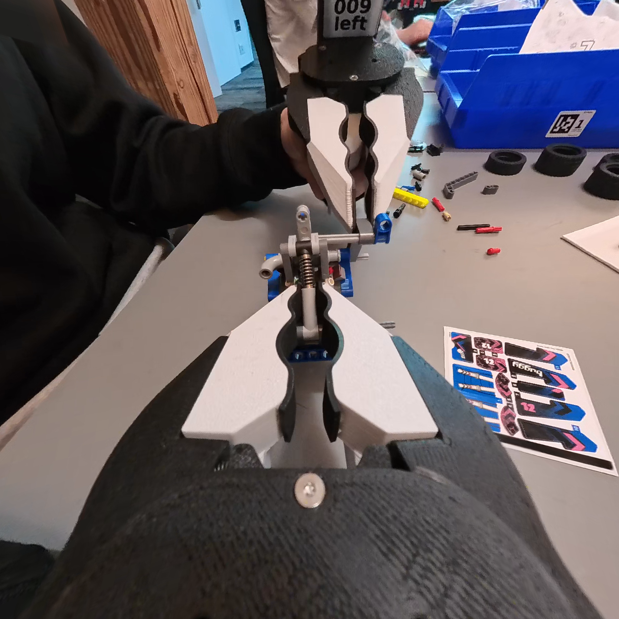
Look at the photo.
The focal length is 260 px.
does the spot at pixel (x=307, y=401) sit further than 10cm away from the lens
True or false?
True.
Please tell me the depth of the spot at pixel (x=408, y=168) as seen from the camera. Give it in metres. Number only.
0.363
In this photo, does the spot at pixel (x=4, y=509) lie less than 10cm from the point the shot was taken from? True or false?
False.
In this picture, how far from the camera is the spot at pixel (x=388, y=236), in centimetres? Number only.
13.8
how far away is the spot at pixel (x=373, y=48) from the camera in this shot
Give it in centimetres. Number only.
18.8
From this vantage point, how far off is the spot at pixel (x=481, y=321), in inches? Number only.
8.0
